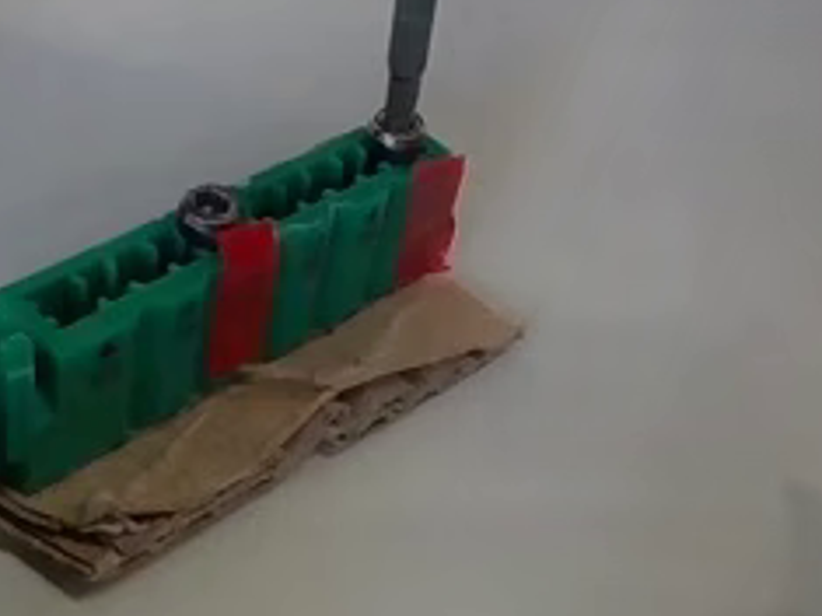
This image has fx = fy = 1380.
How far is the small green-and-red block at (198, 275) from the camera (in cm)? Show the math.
Real size ≈ 1.3 cm
Edge pixels: (167, 218), (246, 362)
Size in pixels = √((246 − 167)² + (362 − 218)²) = 164 px
Depth = focal length × real size / size in pixels = 1380 × 1.3 / 164 = 10.9 cm
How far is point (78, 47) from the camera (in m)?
0.154
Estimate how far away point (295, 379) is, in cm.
11.5
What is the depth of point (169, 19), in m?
0.160
